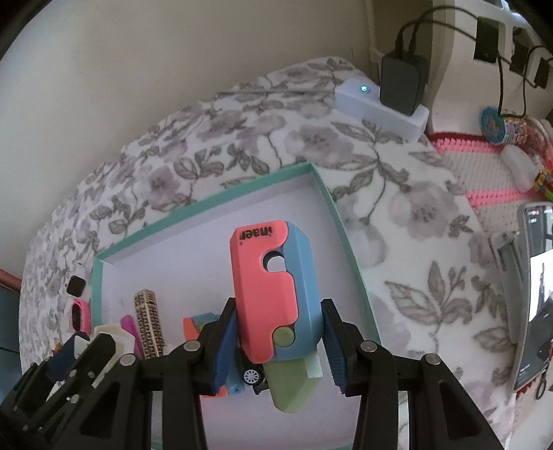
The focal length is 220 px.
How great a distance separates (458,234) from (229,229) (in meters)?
0.216

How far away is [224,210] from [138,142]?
314 mm

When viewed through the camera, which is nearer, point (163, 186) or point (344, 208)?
point (344, 208)

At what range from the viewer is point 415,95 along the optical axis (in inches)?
6.28

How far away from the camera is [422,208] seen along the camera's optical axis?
172mm

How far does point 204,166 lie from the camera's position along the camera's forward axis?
25.9 centimetres

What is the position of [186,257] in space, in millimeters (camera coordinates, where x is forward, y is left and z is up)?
(209, 91, -32)

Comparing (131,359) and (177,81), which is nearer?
(131,359)

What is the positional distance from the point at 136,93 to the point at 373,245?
499mm

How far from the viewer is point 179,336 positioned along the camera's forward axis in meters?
0.174

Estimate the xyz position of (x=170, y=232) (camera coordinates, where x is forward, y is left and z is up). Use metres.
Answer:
(0.221, 0.113, -0.006)

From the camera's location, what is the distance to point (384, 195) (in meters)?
0.187

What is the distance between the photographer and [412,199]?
7.01 inches

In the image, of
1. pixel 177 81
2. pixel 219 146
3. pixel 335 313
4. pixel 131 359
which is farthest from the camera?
pixel 177 81

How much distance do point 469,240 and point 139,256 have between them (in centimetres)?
35.0

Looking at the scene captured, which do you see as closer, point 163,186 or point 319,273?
point 319,273

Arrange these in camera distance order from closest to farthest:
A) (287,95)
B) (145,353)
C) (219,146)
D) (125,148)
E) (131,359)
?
1. (131,359)
2. (145,353)
3. (219,146)
4. (287,95)
5. (125,148)

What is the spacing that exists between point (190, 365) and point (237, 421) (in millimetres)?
130

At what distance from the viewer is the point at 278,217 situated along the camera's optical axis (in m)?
0.201

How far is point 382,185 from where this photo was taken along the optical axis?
191 millimetres

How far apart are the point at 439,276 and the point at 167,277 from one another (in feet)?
0.832

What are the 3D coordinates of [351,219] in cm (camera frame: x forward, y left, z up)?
(18.5, -6.5, 0.5)

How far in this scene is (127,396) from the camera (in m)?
0.042
